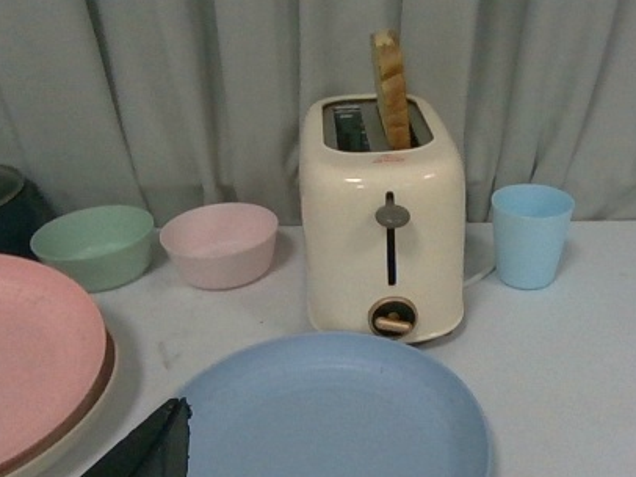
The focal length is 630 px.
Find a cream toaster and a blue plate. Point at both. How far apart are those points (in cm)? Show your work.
Cream toaster: at (384, 207), depth ≈ 44.5 cm
Blue plate: at (339, 469), depth ≈ 41.1 cm
Gap in the image plane ≈ 17.8 cm
Depth gap = 44.5 − 41.1 = 3.4 cm
Distance = √(gap in the image plane² + depth gap²) = √(17.8² + 3.4²) = 18.1 cm
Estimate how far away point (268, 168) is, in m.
0.672
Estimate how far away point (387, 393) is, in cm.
47.4
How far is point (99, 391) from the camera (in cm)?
45.6
